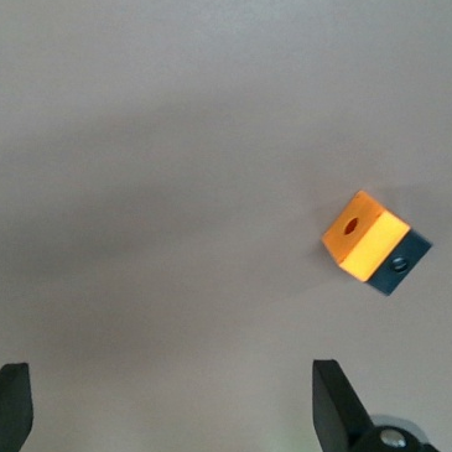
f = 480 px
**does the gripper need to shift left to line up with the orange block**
No

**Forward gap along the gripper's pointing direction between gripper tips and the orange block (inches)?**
About 12.1 inches

